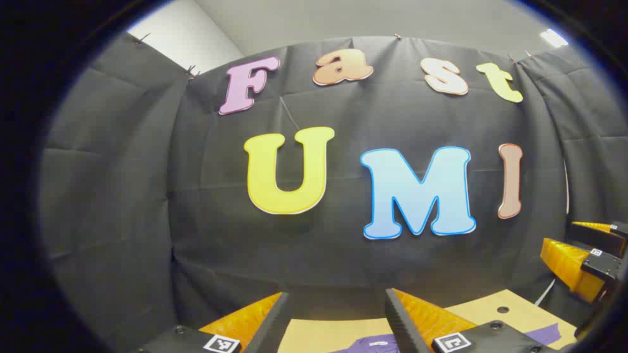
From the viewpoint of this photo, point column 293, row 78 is 85cm away.
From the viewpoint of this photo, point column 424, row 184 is 58cm away.
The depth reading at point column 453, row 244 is 53cm.
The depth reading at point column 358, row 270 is 60cm.
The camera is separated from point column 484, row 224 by 51cm.
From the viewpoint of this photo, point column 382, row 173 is 63cm away.
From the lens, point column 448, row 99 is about 63cm away.
